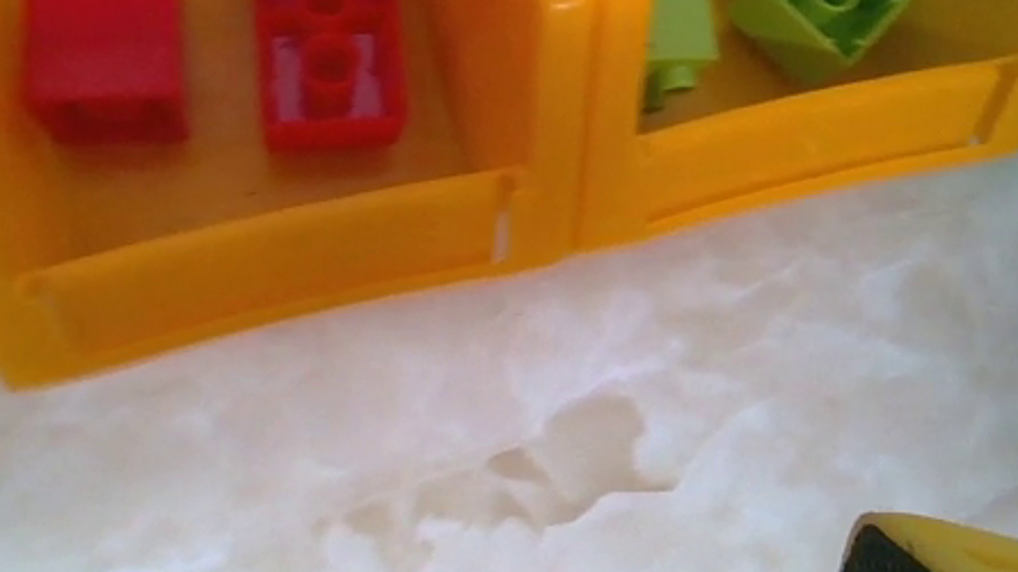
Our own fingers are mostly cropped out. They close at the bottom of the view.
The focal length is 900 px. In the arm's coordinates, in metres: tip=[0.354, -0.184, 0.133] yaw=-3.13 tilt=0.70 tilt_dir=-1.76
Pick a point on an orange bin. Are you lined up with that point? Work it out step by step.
Orange bin: pixel (243, 277)
Where the gripper would land if lowered vertically: (309, 486)
Gap right in the image: about -0.017 m
Gap up in the image: about 0.042 m
Image right, in the arm's axes = (cos(yaw), sin(yaw)) = (cos(-3.13), sin(-3.13)) = (-1.000, -0.012)
Image up, in the arm's axes = (-sin(yaw), cos(yaw)) = (0.012, -1.000)
Move = gap right * image right + gap up * image up = -0.017 * (-1.000, -0.012) + 0.042 * (0.012, -1.000) = (0.018, -0.042) m
Target = tip + move = (0.354, -0.184) + (0.018, -0.042) = (0.372, -0.226) m
Length of the move = sqrt(0.018^2 + (-0.042)^2) = 0.046 m
Lined up (within 0.02 m)? 0.046 >= 0.02, so no
